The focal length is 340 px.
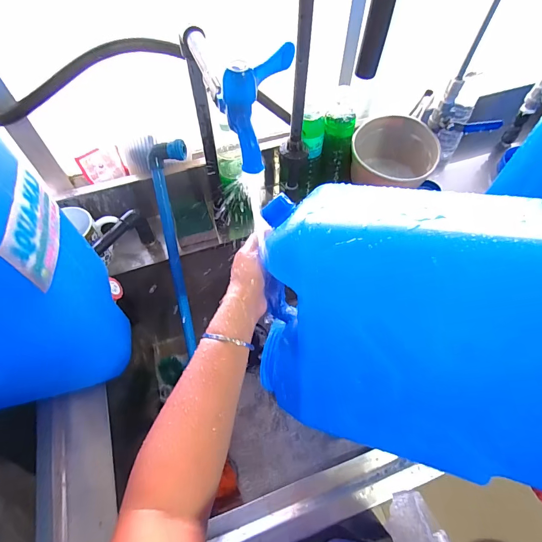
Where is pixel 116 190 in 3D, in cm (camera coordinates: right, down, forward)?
(-29.2, -15.3, 64.1)

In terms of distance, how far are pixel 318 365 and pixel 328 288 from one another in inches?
4.32

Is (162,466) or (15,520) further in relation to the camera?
(15,520)

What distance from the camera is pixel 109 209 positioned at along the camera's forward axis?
2.161ft

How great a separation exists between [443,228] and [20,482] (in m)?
0.695

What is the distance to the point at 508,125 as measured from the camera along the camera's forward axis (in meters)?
0.791

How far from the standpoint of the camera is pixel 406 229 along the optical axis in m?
0.302

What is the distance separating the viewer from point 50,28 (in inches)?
22.36

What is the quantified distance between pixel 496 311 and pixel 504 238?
0.061 metres

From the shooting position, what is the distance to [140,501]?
0.949 feet

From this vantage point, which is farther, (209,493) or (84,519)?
(84,519)

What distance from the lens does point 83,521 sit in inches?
18.49

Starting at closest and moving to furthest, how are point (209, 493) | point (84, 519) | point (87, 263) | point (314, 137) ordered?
1. point (209, 493)
2. point (87, 263)
3. point (84, 519)
4. point (314, 137)

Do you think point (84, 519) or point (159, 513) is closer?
point (159, 513)

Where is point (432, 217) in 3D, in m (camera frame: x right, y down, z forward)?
(0.149, -0.050, 0.312)

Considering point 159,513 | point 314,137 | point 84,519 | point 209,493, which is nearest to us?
point 159,513

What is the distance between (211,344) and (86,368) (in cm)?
22.6

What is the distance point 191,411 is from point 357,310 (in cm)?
18.9

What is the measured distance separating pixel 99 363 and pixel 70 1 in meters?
0.596

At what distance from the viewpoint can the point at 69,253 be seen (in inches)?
14.92

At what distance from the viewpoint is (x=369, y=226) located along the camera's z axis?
313mm

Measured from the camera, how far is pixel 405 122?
2.280 feet

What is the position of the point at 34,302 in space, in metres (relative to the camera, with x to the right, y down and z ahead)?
(-0.230, 0.030, 0.330)
